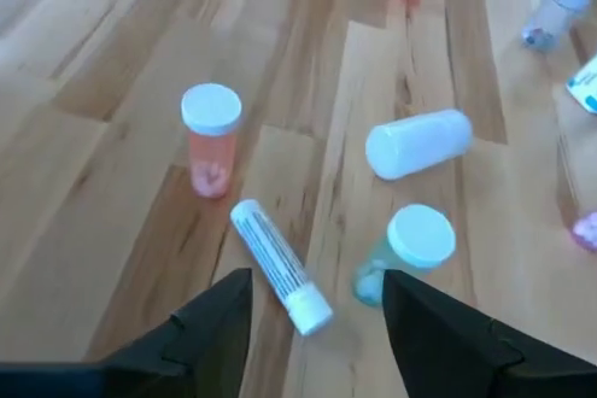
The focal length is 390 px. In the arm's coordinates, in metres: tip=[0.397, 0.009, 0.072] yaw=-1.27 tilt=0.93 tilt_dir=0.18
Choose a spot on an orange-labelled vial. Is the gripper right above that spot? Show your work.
Orange-labelled vial: at (210, 106)
Going straight down, the gripper lands at: (282, 360)
Gap right in the image ≈ -0.042 m
Gap up in the image ≈ 0.091 m
Image right, in the arm's axes = (cos(yaw), sin(yaw)) = (cos(-1.27), sin(-1.27)) = (0.296, -0.955)
Image up, in the arm's axes = (-sin(yaw), cos(yaw)) = (0.955, 0.296)
Move = gap right × image right + gap up × image up = -0.042 × (0.296, -0.955) + 0.091 × (0.955, 0.296) = (0.074, 0.067) m
New position = tip + move = (0.397, 0.009) + (0.074, 0.067) = (0.471, 0.076) m
Length of the move = √(0.074² + 0.067²) = 0.100 m
Lined up (within 0.02 m)? 0.100 ≥ 0.02, so no
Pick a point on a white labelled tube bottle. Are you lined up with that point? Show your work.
White labelled tube bottle: at (299, 294)
Going straight down, the gripper lands at: (282, 360)
Gap right in the image ≈ 0.006 m
Gap up in the image ≈ 0.027 m
Image right, in the arm's axes = (cos(yaw), sin(yaw)) = (cos(-1.27), sin(-1.27)) = (0.296, -0.955)
Image up, in the arm's axes = (-sin(yaw), cos(yaw)) = (0.955, 0.296)
Move = gap right × image right + gap up × image up = 0.006 × (0.296, -0.955) + 0.027 × (0.955, 0.296) = (0.028, 0.002) m
New position = tip + move = (0.397, 0.009) + (0.028, 0.002) = (0.425, 0.011) m
Length of the move = √(0.028² + 0.002²) = 0.028 m
Lined up (within 0.02 m)? 0.028 ≥ 0.02, so no
